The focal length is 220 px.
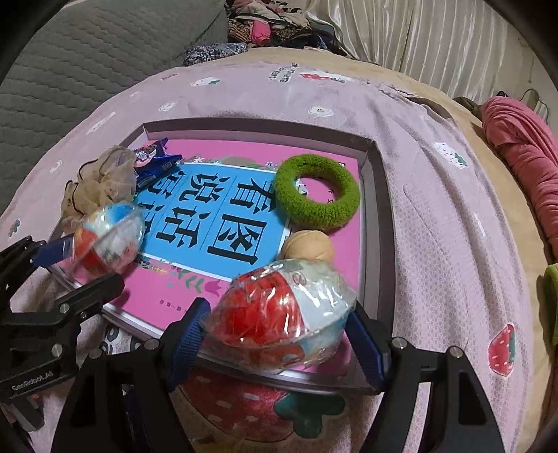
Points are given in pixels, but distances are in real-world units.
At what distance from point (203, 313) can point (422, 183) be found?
24.7 centimetres

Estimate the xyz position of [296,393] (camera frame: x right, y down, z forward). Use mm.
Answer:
(12, 92, 107)

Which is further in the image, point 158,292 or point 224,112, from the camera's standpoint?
point 224,112

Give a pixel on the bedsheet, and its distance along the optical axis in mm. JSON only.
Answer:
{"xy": [436, 209], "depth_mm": 177}

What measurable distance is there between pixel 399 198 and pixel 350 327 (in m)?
0.149

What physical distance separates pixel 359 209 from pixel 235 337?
147 mm

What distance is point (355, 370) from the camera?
10.7 centimetres

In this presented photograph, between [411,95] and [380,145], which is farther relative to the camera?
[411,95]

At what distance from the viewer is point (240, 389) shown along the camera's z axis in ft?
0.351

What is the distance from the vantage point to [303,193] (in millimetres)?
185

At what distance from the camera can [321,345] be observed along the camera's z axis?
7.9 centimetres

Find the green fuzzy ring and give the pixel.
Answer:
[316, 190]

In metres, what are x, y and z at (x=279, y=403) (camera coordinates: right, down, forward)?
(0.001, 0.096, 0.102)

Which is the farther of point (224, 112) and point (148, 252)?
point (224, 112)

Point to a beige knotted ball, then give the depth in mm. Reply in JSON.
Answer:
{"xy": [309, 246], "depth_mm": 125}

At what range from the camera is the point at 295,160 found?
0.181 meters

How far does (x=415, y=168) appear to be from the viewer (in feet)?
0.686

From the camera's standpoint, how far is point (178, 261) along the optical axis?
0.149 m

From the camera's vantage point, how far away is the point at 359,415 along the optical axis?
9.2cm

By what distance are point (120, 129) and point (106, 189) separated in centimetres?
25.6
